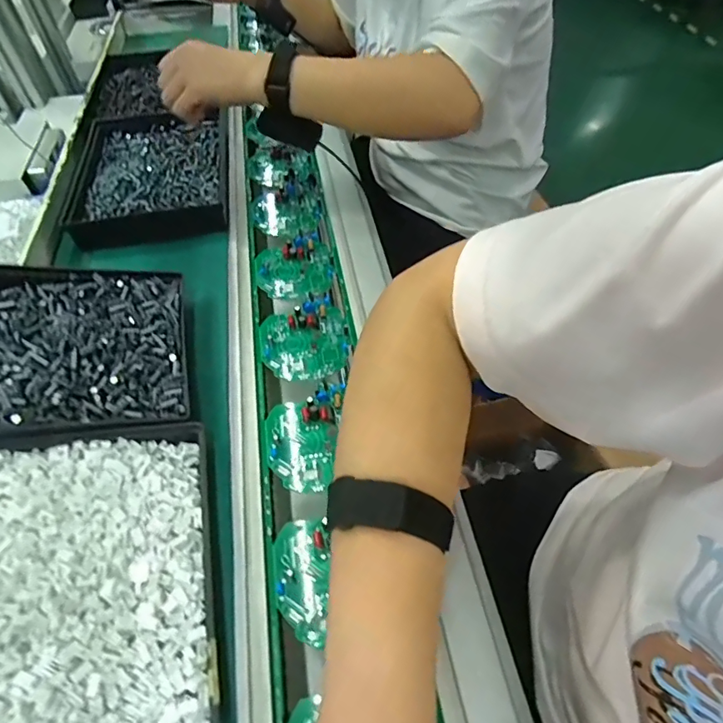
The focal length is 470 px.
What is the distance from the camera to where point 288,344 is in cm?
44.4

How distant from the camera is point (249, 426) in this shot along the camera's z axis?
39.3 cm

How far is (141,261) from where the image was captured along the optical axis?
0.50 m

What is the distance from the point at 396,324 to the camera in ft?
0.86

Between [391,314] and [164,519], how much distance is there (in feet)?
0.65

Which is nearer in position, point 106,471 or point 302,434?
point 106,471

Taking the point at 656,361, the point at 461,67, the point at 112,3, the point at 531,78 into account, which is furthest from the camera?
the point at 112,3

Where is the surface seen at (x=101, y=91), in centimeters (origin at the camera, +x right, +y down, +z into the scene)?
(-37.2, -38.6, 67.6)

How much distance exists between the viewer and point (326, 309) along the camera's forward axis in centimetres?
47.1

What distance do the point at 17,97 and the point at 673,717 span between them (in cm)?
128.6

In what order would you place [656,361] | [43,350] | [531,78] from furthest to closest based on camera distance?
[531,78]
[43,350]
[656,361]

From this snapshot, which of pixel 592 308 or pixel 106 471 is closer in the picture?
pixel 592 308

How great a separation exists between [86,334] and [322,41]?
2.472 feet

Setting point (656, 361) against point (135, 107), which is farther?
point (135, 107)

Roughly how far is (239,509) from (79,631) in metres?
0.12

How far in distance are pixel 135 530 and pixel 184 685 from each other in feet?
0.30

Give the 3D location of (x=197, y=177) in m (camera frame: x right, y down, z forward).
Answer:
(-0.199, -0.224, 0.574)

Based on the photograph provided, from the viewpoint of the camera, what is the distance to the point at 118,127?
613 mm

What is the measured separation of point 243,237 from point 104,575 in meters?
0.37

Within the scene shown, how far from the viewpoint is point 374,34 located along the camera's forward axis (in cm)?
67.8

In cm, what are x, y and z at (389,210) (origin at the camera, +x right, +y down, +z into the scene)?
(4.8, -26.0, 81.2)

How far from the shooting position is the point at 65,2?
49.35 inches

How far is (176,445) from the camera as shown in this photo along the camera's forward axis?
0.35m
